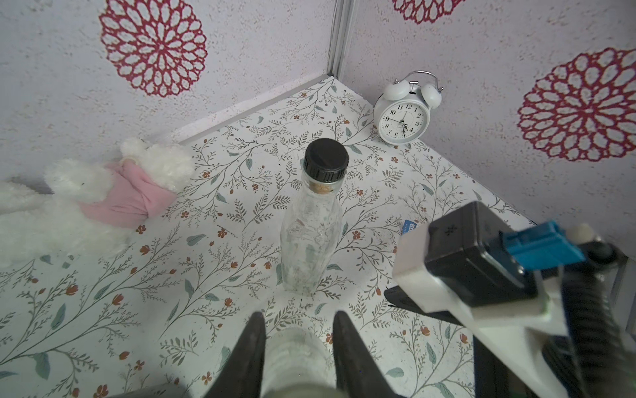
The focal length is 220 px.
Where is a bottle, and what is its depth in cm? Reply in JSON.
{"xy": [310, 231], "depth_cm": 19.6}
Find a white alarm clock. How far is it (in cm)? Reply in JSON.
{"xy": [405, 104], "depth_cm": 44.7}
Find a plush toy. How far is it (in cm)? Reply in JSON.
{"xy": [102, 201], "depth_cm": 28.6}
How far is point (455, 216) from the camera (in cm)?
10.8
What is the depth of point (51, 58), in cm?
31.9
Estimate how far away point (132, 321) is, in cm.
31.6
